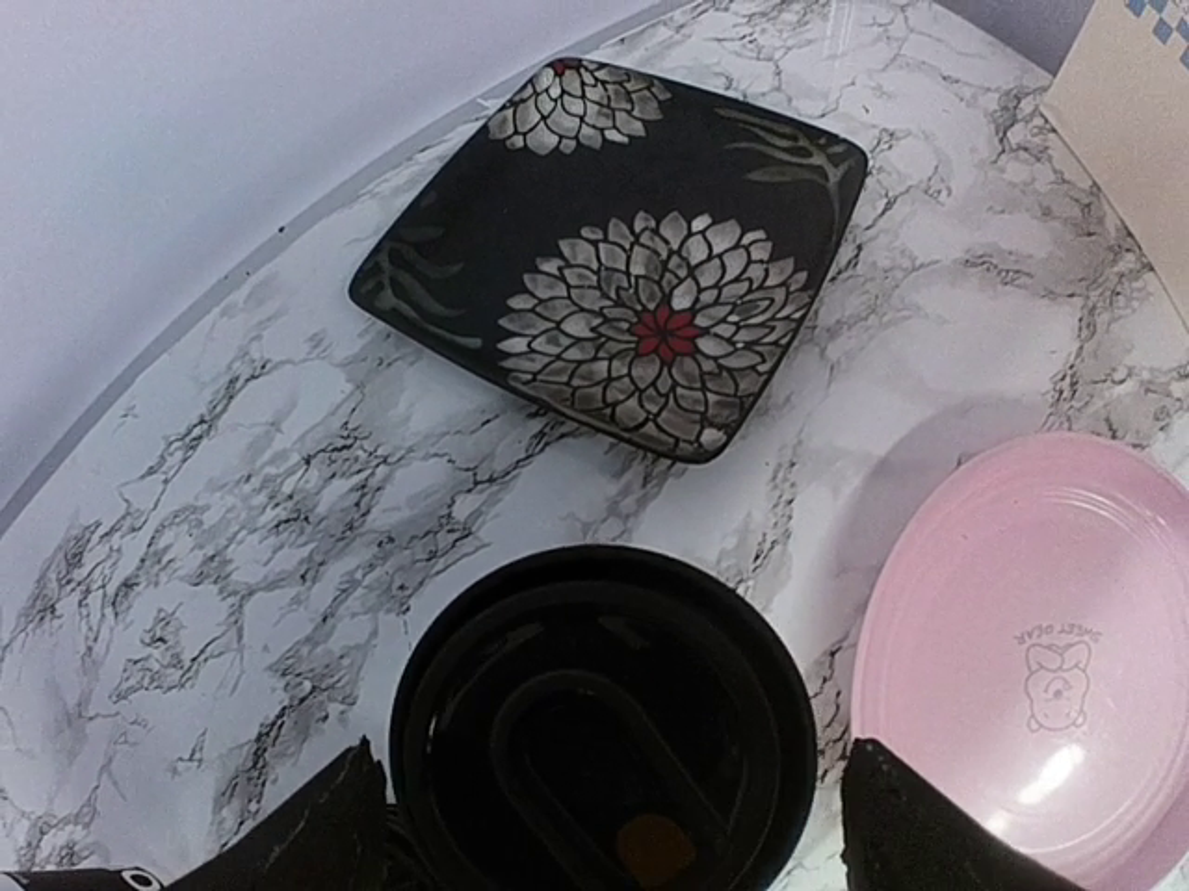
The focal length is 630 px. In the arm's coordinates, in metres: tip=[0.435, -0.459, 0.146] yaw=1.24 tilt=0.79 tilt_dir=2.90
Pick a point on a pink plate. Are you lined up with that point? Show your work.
Pink plate: at (1022, 672)
Where the gripper would land if lowered vertically: (622, 766)
Gap right in the picture ≈ 0.150 m
Gap up in the picture ≈ 0.006 m
Picture right, in the arm's axes = (cos(yaw), sin(yaw)) = (cos(1.24), sin(1.24)) = (0.325, 0.946)
Picture up, in the arm's axes = (-sin(yaw), cos(yaw)) = (-0.946, 0.325)
Move = gap right × picture right + gap up × picture up = 0.150 × (0.325, 0.946) + 0.006 × (-0.946, 0.325) = (0.043, 0.144) m
Target = tip + move = (0.435, -0.459) + (0.043, 0.144) = (0.478, -0.315) m
Length of the move = √(0.043² + 0.144²) = 0.150 m
Lined up (within 0.02 m)? 0.150 ≥ 0.02, so no
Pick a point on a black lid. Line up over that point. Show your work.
Black lid: at (604, 719)
Where the gripper would land if lowered vertically: (622, 766)
Gap right in the picture ≈ -0.003 m
Gap up in the picture ≈ 0.009 m
Picture right, in the arm's axes = (cos(yaw), sin(yaw)) = (cos(1.24), sin(1.24)) = (0.325, 0.946)
Picture up, in the arm's axes = (-sin(yaw), cos(yaw)) = (-0.946, 0.325)
Move = gap right × picture right + gap up × picture up = -0.003 × (0.325, 0.946) + 0.009 × (-0.946, 0.325) = (-0.009, 0.000) m
Target = tip + move = (0.435, -0.459) + (-0.009, 0.000) = (0.426, -0.459) m
Length of the move = √((-0.009)² + 0.000²) = 0.009 m
Lined up before the move (within 0.02 m)? 0.009 < 0.02, so yes
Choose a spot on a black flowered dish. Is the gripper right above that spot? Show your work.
Black flowered dish: at (621, 249)
Where the gripper would land if lowered vertically: (622, 766)
Gap right in the picture ≈ -0.004 m
Gap up in the picture ≈ 0.205 m
Picture right, in the arm's axes = (cos(yaw), sin(yaw)) = (cos(1.24), sin(1.24)) = (0.325, 0.946)
Picture up, in the arm's axes = (-sin(yaw), cos(yaw)) = (-0.946, 0.325)
Move = gap right × picture right + gap up × picture up = -0.004 × (0.325, 0.946) + 0.205 × (-0.946, 0.325) = (-0.195, 0.063) m
Target = tip + move = (0.435, -0.459) + (-0.195, 0.063) = (0.240, -0.396) m
Length of the move = √((-0.195)² + 0.063²) = 0.205 m
Lined up (within 0.02 m)? 0.205 ≥ 0.02, so no
